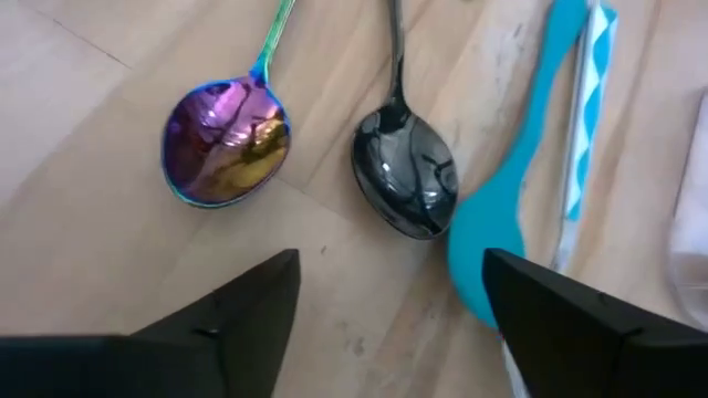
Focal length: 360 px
### Suppose the rainbow-tinted spoon at [226, 139] is pushed on its right side, camera view. Does it slide toward the silver spoon at [404, 176]?
no

### If only the right half of the picture were kept, would the rainbow-tinted spoon at [226, 139] be cropped out?
yes

### If this image is rotated 90 degrees clockwise, would the turquoise spoon at [500, 226] end up above or below the gripper?
below

